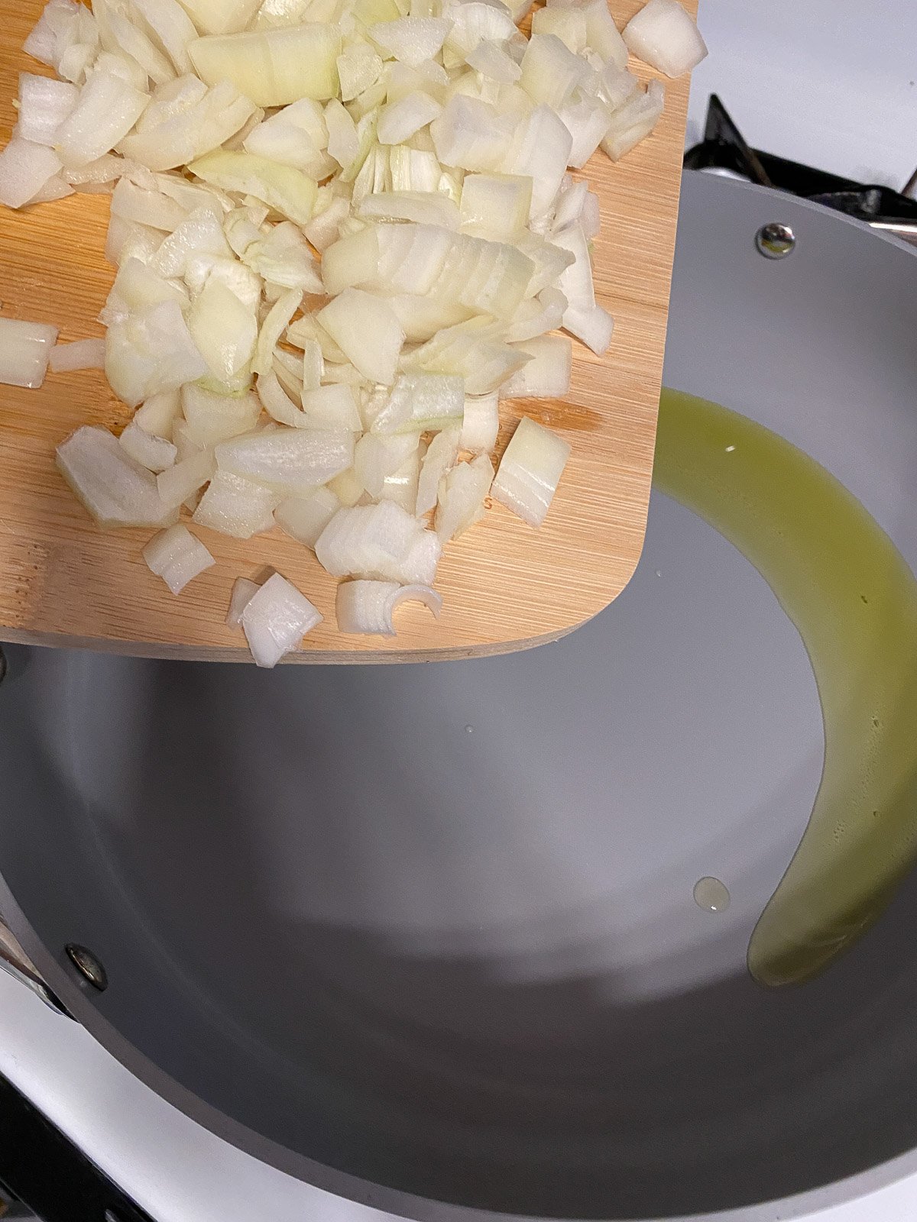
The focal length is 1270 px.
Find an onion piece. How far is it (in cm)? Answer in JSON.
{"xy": [273, 63], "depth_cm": 26.1}
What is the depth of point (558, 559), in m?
0.28
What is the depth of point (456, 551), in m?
0.28
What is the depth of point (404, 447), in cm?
27.1
